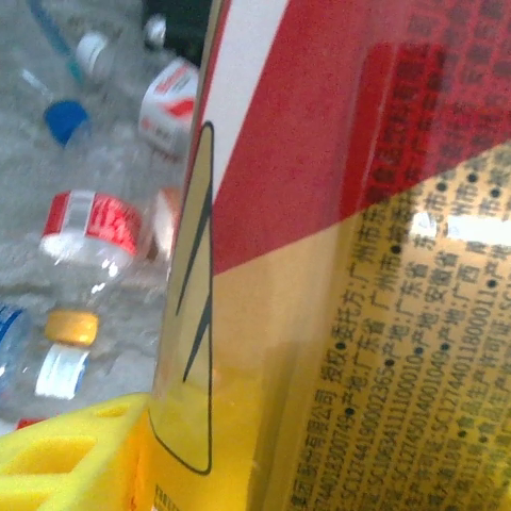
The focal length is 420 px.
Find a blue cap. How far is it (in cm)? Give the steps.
Location: (65, 119)
Edges: (50, 130), (83, 107)
Size in pixels = √((83 - 50)² + (130 - 107)²) = 40 px
Actual size ≈ 3.0 cm
Depth = focal length × actual size / size in pixels = 420 × 3.0 / 40 = 31.5 cm
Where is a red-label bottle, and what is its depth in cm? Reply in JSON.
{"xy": [92, 223], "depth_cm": 26.8}
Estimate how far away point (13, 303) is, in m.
0.29
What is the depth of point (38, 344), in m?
0.25
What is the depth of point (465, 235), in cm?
4.6
